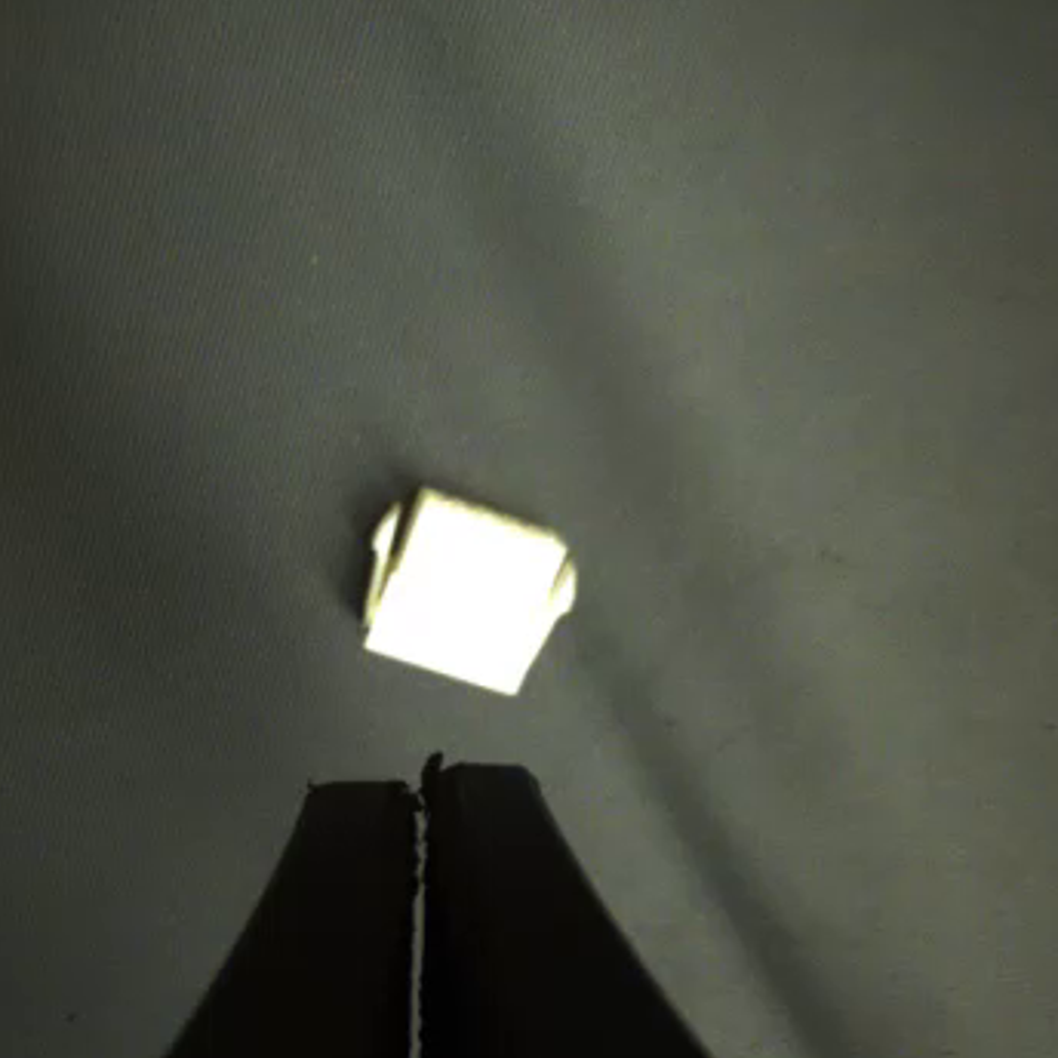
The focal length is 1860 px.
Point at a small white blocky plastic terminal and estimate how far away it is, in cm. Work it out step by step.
Position in the image: (472, 582)
Edges: (377, 562), (555, 622)
Apparent size = √((555 − 377)² + (622 − 562)²) = 188 px
Real size ≈ 2.5 cm
Depth = focal length × real size / apparent size = 1860 × 2.5 / 188 = 24.7 cm
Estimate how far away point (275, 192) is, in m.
0.232
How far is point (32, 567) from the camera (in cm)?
24.8
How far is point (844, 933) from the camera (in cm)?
26.6
